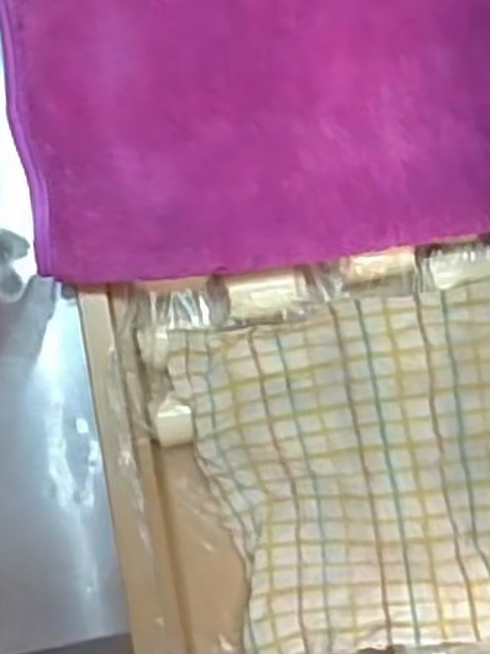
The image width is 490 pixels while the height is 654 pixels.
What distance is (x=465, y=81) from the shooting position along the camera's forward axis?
0.511 meters

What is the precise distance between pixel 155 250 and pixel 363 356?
13.3 cm

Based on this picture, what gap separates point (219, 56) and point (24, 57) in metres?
0.112

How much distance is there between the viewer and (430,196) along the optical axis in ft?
1.645

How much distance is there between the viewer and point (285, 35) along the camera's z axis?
0.503m

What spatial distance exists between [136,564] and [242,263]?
0.582 feet

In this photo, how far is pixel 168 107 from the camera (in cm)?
49.5

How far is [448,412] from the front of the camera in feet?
1.684

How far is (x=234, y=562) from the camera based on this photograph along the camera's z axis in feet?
1.715

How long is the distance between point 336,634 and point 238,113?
0.302 m

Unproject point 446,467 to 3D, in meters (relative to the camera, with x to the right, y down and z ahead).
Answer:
(0.112, 0.078, 0.510)

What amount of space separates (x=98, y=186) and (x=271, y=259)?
0.104m

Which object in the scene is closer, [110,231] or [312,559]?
[110,231]

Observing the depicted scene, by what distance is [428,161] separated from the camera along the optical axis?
19.85 inches

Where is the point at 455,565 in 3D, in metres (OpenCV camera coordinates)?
(0.115, 0.131, 0.509)

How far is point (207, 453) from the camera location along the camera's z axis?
20.04 inches

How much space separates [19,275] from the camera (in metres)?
0.531

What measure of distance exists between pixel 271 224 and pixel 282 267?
0.029 m

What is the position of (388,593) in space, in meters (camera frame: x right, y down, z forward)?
(0.080, 0.150, 0.521)
